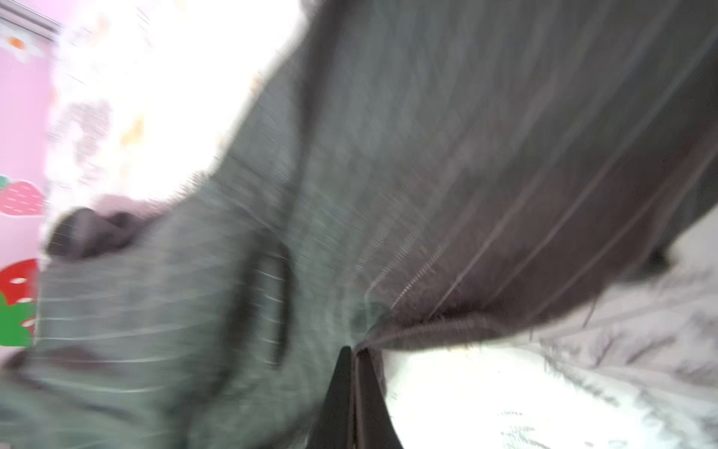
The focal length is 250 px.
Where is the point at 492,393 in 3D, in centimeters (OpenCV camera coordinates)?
(6.5, 7.7, 11.8)

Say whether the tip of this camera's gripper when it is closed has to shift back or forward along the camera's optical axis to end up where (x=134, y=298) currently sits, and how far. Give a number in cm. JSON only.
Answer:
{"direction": "forward", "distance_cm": 3.1}

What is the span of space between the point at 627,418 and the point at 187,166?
1.098 feet

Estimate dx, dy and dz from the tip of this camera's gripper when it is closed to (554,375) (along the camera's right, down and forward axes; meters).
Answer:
(0.087, 0.013, 0.013)

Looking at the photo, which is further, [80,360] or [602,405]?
[80,360]

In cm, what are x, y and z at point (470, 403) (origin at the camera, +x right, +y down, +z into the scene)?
(5.6, 8.4, 12.2)

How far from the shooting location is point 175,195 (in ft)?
0.848

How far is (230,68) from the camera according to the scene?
22.5cm

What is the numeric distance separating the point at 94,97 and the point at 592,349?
0.609 m

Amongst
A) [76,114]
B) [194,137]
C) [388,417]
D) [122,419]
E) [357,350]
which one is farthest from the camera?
[76,114]

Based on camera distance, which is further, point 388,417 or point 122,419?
point 122,419

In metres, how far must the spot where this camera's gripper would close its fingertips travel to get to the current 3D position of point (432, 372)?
0.061

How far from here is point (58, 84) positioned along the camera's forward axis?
0.473 metres

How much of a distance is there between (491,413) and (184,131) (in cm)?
32.3

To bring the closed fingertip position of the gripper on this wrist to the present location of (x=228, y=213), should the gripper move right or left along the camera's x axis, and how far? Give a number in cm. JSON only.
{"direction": "left", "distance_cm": 5.7}

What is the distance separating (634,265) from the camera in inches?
3.84

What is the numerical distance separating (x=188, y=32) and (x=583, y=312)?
38.1 cm

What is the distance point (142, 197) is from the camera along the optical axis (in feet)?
0.959

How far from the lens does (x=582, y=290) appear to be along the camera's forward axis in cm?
10.5

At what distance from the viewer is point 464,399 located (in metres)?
0.123

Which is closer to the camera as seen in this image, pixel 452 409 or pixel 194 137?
pixel 452 409

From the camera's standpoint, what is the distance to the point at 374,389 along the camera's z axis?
0.233 ft

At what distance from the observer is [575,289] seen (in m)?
0.105

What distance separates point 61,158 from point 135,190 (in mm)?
297

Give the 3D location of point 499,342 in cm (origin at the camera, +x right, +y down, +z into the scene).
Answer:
(6.7, 5.4, 11.8)

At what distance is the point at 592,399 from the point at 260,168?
0.165 metres

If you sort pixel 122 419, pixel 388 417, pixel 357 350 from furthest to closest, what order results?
pixel 122 419, pixel 357 350, pixel 388 417
